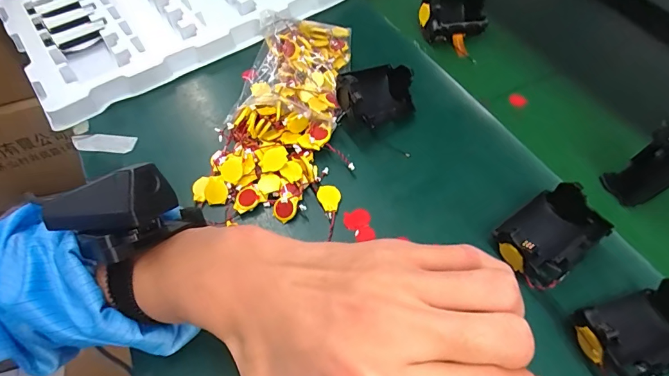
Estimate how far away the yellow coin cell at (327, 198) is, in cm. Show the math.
Edge pixels: (328, 185), (328, 212)
Actual size ≈ 2.3 cm
Size in the image = 212 - 185 = 27 px
Focal length ≈ 390 px
Depth = focal length * actual size / size in the image = 390 * 2.3 / 27 = 33.2 cm
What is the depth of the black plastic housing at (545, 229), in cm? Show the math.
Edge pixels: (505, 262), (585, 196)
Actual size ≈ 7.7 cm
Size in the image = sqrt((585 - 505)^2 + (262 - 196)^2) = 104 px
Depth = focal length * actual size / size in the image = 390 * 7.7 / 104 = 28.9 cm
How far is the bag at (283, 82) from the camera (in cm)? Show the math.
Edge pixels: (272, 13), (243, 142)
Actual size ≈ 13.4 cm
Size in the image = sqrt((272 - 243)^2 + (142 - 13)^2) = 132 px
Depth = focal length * actual size / size in the image = 390 * 13.4 / 132 = 39.6 cm
